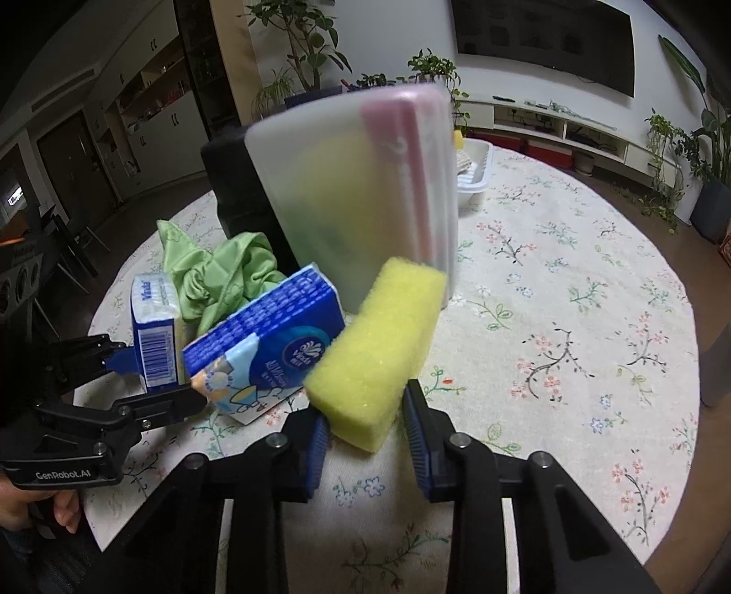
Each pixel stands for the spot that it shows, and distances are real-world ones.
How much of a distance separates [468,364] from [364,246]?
0.082m

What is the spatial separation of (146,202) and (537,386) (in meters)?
3.877

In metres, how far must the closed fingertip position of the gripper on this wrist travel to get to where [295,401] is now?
0.042

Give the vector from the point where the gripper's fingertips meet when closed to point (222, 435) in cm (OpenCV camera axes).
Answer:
(-8.1, 2.9, 0.2)

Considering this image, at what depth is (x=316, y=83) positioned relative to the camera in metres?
1.464

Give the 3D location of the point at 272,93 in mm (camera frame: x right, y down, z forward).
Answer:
(-741, -1760, 1586)

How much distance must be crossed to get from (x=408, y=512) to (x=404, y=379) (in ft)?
0.198

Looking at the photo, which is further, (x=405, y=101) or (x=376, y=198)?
(x=376, y=198)

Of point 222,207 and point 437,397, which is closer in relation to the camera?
point 437,397

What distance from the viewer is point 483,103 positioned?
1.208 m

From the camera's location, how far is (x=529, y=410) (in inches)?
4.63

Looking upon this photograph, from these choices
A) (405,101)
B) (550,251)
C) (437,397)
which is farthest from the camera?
(550,251)

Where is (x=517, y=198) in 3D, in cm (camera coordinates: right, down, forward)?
(16.2, -12.8, 25.0)

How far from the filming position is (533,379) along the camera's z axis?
12.8 cm

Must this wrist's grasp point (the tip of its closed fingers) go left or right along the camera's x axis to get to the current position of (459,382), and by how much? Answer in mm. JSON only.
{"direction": "right", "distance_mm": 47}

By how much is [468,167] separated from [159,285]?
345 mm

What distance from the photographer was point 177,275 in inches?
5.56

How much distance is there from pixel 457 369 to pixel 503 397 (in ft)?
0.096

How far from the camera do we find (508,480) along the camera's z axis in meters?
0.062

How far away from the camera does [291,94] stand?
1.572 m

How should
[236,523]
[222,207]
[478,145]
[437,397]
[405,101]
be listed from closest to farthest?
[236,523]
[405,101]
[437,397]
[222,207]
[478,145]

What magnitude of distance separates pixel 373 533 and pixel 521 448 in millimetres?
77

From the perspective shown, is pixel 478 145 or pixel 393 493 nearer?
pixel 393 493

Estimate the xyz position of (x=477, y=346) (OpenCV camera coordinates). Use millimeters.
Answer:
(62, 16, 147)

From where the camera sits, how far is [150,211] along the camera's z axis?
2.072 m

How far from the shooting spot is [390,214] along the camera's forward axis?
0.390 ft

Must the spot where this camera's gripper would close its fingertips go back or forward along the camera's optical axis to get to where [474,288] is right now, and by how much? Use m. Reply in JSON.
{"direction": "forward", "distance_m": 0.046}
